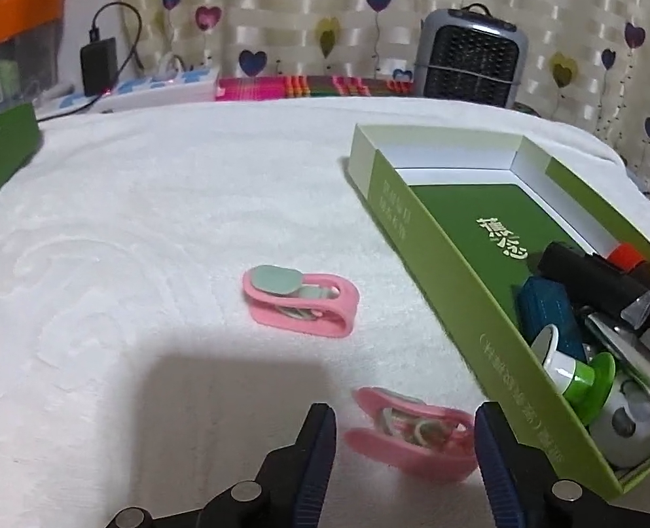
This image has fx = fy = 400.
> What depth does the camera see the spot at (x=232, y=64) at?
595 mm
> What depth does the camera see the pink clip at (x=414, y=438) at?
130 mm
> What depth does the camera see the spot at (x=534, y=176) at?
278 mm
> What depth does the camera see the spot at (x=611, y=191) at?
315 mm
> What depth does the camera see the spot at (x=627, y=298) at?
152 mm
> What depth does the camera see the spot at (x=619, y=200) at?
303 mm
